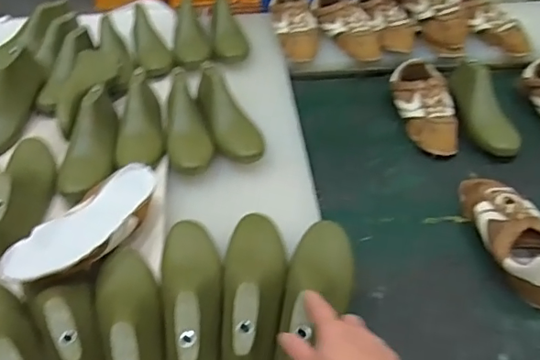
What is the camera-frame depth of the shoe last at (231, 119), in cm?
90.0
